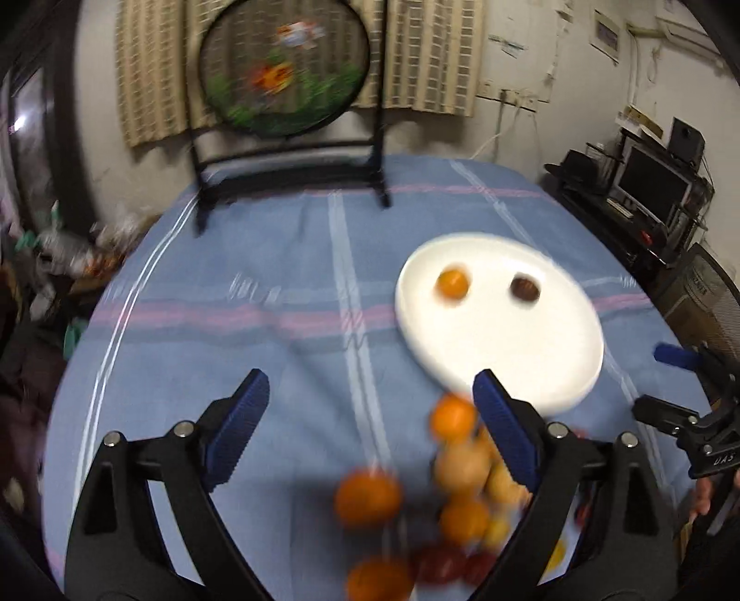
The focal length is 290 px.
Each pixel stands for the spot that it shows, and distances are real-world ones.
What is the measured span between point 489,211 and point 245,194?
1.499 ft

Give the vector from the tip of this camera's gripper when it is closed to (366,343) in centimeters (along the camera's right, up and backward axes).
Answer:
(-0.3, -1.5, -15.0)

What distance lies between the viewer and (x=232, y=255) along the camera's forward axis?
14.58 inches

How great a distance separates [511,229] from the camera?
0.439 meters

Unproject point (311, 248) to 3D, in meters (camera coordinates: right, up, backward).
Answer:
(-0.080, 0.062, -0.382)

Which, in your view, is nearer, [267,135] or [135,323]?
[135,323]

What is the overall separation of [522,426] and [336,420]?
17.6 cm

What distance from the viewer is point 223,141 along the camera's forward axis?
0.931m

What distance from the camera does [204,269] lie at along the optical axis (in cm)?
34.7

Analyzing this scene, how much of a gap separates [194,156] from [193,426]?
0.498 m

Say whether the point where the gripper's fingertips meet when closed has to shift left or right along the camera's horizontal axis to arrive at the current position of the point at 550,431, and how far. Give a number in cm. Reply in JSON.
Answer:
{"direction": "right", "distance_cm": 5.5}

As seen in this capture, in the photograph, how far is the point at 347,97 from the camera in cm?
40.5

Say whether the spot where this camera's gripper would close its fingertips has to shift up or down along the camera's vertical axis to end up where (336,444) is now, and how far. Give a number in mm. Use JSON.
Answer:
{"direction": "down", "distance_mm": 85}

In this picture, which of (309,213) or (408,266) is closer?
(408,266)

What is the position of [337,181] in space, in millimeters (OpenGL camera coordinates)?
(-60, 213, -507)

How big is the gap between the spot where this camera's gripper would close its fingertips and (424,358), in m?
0.114

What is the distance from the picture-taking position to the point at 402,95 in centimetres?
87.6

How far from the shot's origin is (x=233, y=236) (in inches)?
15.99

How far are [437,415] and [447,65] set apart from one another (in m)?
1.113

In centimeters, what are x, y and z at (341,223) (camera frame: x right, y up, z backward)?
(-4.4, 11.1, -44.1)

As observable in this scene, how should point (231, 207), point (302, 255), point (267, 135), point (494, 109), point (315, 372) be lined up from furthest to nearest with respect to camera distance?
point (494, 109), point (231, 207), point (267, 135), point (302, 255), point (315, 372)

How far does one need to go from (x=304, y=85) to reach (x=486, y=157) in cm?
102.0

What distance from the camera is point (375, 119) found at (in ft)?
1.451

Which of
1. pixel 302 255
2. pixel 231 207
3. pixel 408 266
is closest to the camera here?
pixel 408 266

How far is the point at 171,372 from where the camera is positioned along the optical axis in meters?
0.231

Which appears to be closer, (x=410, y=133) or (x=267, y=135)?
(x=267, y=135)

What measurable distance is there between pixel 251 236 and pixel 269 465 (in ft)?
1.084
